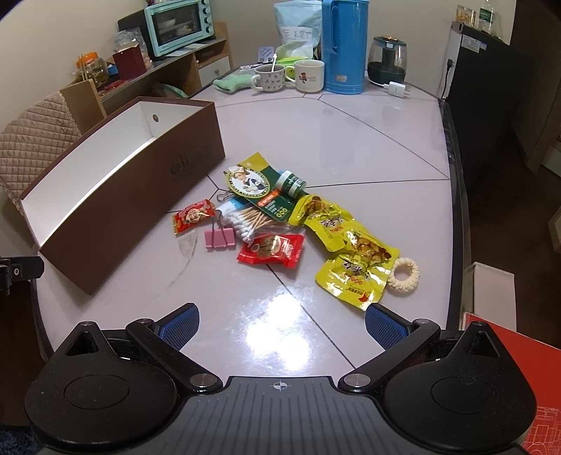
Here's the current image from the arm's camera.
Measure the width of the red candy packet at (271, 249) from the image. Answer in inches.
Approximately 1.5 in
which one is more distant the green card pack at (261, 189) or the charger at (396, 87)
The charger
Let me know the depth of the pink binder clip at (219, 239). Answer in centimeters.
Approximately 34.6 cm
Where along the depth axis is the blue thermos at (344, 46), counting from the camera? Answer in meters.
Approximately 0.519 m
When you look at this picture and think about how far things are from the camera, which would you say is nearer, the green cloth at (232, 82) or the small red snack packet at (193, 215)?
The small red snack packet
